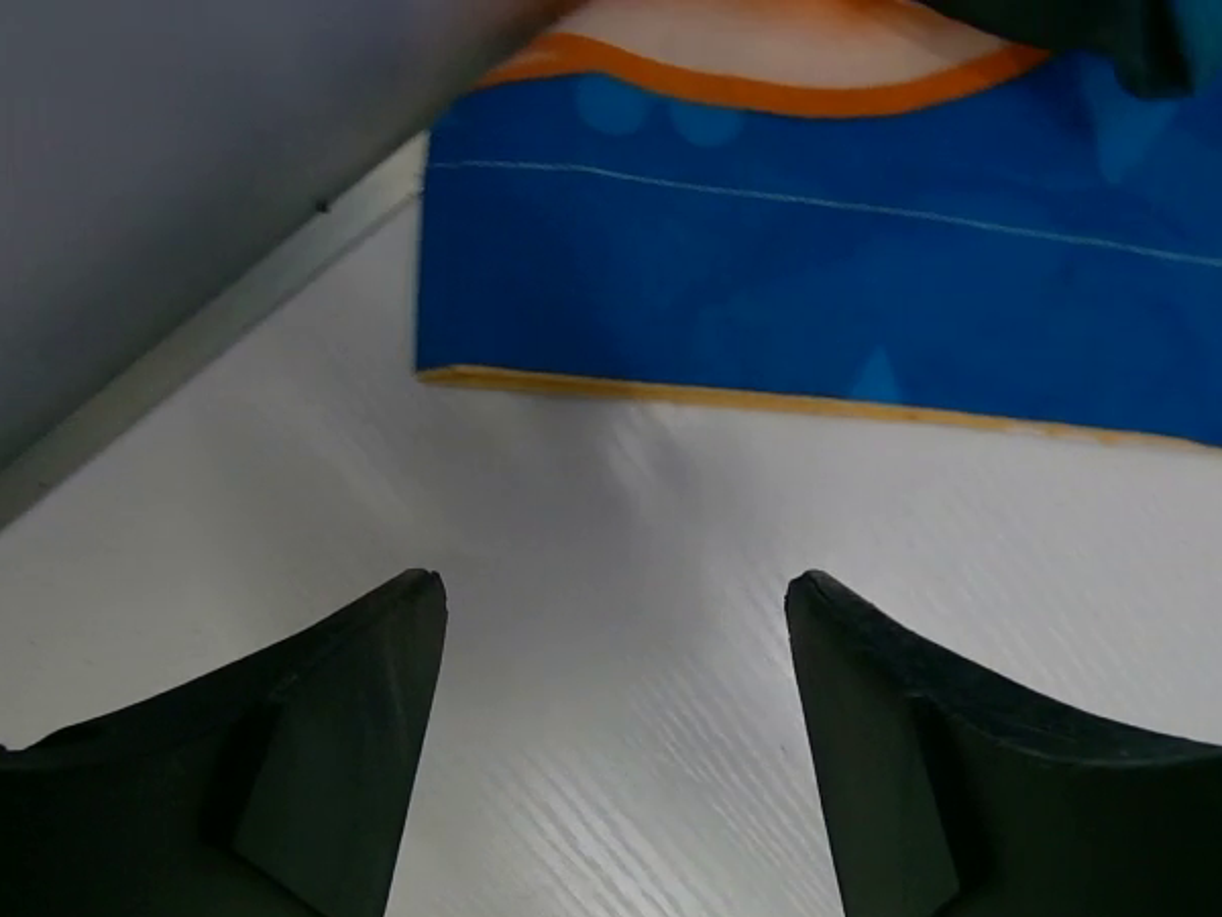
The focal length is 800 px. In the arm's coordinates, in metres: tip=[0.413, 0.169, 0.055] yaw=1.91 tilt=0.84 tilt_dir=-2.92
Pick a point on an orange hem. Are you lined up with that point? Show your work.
Orange hem: at (557, 56)
Going straight down, the gripper lands at: (602, 560)
Gap right in the image ≈ -0.009 m
Gap up in the image ≈ 0.108 m
Image right, in the arm's axes = (cos(yaw), sin(yaw)) = (cos(1.91), sin(1.91)) = (-0.333, 0.943)
Image up, in the arm's axes = (-sin(yaw), cos(yaw)) = (-0.943, -0.333)
Move = gap right * image right + gap up * image up = -0.009 * (-0.333, 0.943) + 0.108 * (-0.943, -0.333) = (-0.099, -0.044) m
Target = tip + move = (0.413, 0.169) + (-0.099, -0.044) = (0.314, 0.125) m
Length of the move = sqrt((-0.099)^2 + (-0.044)^2) = 0.108 m
Lined up (within 0.02 m)? 0.108 >= 0.02, so no
